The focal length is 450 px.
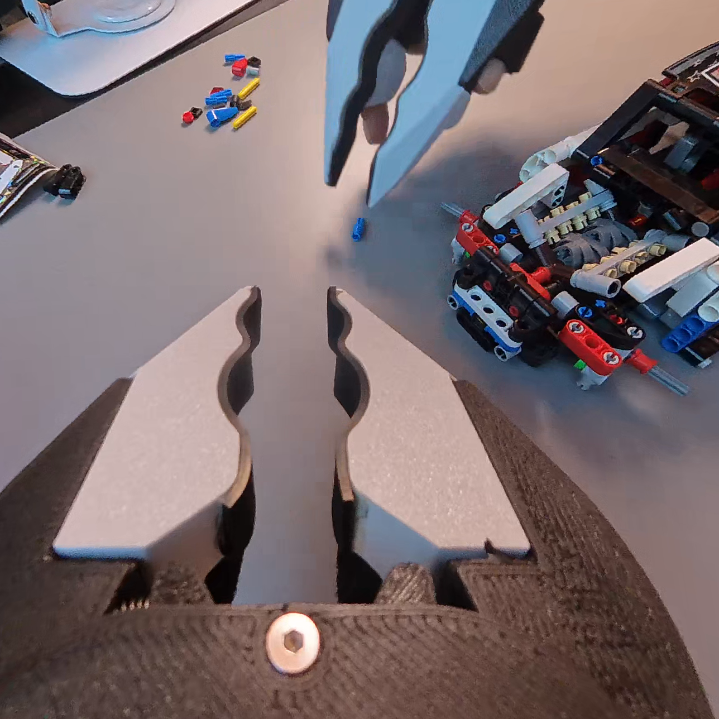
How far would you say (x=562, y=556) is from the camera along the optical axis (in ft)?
0.228

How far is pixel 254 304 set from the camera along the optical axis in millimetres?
120

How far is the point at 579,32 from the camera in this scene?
344 millimetres

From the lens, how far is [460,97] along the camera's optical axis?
19.3 centimetres

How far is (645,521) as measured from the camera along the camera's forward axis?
0.184 m

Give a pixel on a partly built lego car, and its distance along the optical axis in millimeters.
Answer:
(659, 234), 201 millimeters

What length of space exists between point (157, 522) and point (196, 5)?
475 millimetres

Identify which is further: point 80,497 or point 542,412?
point 542,412

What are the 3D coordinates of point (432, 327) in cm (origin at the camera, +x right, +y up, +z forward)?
(3.2, 1.7, 22.1)

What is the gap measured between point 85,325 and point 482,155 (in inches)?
9.81

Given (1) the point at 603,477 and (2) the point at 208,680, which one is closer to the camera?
(2) the point at 208,680

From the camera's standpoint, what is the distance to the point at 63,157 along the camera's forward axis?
0.276 meters

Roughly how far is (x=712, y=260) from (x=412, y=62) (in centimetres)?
25.3

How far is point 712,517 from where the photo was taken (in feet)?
0.610

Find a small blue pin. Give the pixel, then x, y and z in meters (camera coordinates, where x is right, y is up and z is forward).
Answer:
[358,229], at (-0.003, 0.072, 0.243)

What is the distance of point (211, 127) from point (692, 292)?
28.5cm

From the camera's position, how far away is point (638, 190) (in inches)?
7.92

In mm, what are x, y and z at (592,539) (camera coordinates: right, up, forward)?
(32, -26, 72)

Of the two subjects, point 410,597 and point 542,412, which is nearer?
point 410,597
